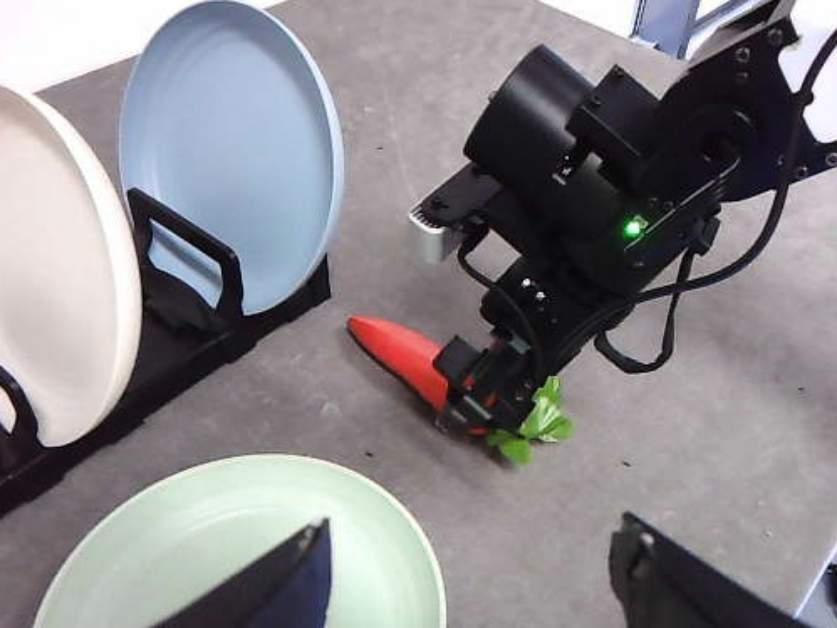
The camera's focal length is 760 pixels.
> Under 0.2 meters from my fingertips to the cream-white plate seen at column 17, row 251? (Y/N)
N.
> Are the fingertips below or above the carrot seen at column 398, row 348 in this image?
Below.
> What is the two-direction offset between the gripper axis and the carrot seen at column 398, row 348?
Left 0.053 meters and down 0.085 meters.
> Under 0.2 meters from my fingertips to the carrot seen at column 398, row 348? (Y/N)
N.
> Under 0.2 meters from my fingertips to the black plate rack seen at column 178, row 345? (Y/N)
N.
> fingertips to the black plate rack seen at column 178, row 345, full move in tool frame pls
Left 0.202 meters, down 0.083 meters and forward 0.382 meters.
